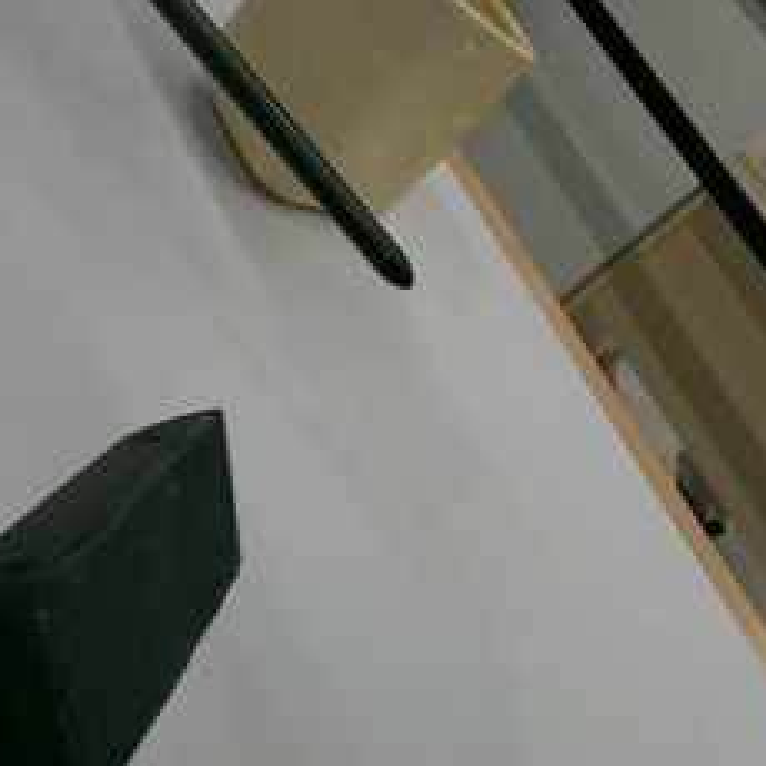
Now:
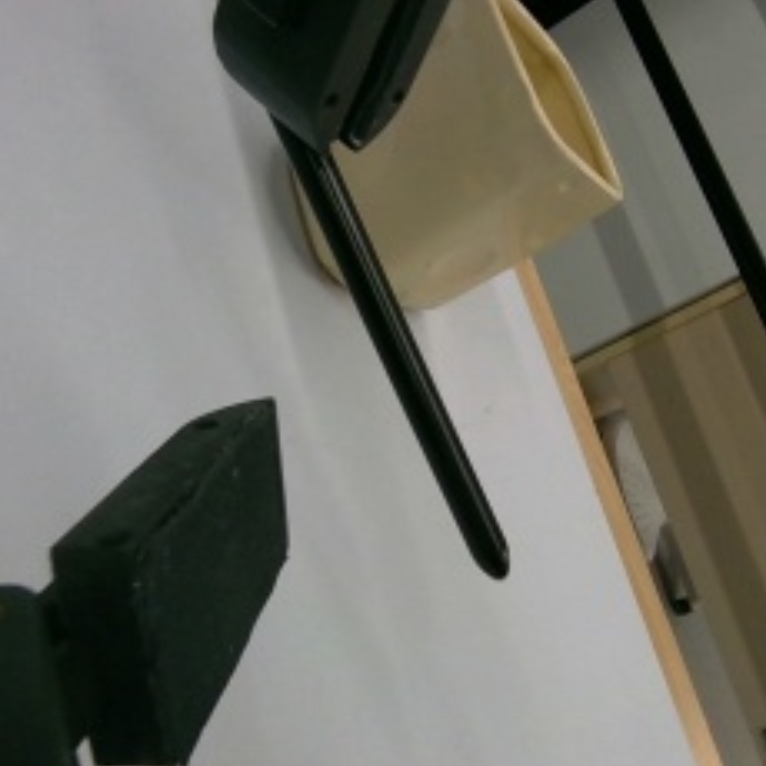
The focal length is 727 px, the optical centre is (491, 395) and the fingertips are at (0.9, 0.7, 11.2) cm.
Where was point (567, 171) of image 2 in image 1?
[470, 30]
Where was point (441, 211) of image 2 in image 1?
[359, 96]
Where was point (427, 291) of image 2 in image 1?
[371, 191]
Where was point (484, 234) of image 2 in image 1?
[408, 118]
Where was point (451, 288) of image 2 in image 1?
[392, 185]
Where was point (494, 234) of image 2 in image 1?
[417, 117]
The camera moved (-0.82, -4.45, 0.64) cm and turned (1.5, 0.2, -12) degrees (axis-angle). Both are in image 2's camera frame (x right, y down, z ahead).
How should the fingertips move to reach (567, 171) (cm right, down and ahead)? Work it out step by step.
In image 1: (470, 30)
Lens distortion: small
With the camera's turn undone = (470, 30) rotated by (-1.5, -0.2, 12) degrees = (541, 57)
Shift in y = 57 - 171 = -114 px
Pixels from centre = 57 - 395 = -338 px
Depth = (focal length * move down - pixels from centre * move ahead) / shift = (727 * (-4.45) - (-338) * 0.64) / (-114) = (-3235.15 - (-216.32)) / (-114) = -3018.83 / (-114) = 26.5 cm
Right of the camera = (x - centre x) * depth / focal length = (567 - 491) * 26.5 / 727 = 2.8 cm
Down from the camera = (y - centre y) * depth / focal length = (171 - 395) * 26.5 / 727 = -8.2 cm
From the fingertips = (right, down, depth) - fingertips = (2.8, -8.2, 26.5) - (0.9, 0.7, 11.2) = (1.9, -8.9, 15.3) cm
Between the fingers? no
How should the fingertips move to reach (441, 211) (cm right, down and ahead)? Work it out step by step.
In image 1: (359, 96)
Lens distortion: small
With the camera's turn undone = (359, 96) rotated by (-1.5, -0.2, 12) degrees = (420, 97)
Shift in y = 97 - 211 = -114 px
Pixels from centre = 97 - 395 = -298 px
Depth = (focal length * move down - pixels from centre * move ahead) / shift = (727 * (-4.45) - (-298) * 0.64) / (-114) = (-3235.15 - (-190.72)) / (-114) = -3044.43 / (-114) = 26.7 cm
Right of the camera = (x - centre x) * depth / focal length = (441 - 491) * 26.7 / 727 = -1.8 cm
Down from the camera = (y - centre y) * depth / focal length = (211 - 395) * 26.7 / 727 = -6.8 cm
From the fingertips = (right, down, depth) - fingertips = (-1.8, -6.8, 26.7) - (0.9, 0.7, 11.2) = (-2.7, -7.5, 15.5) cm
Between the fingers? no
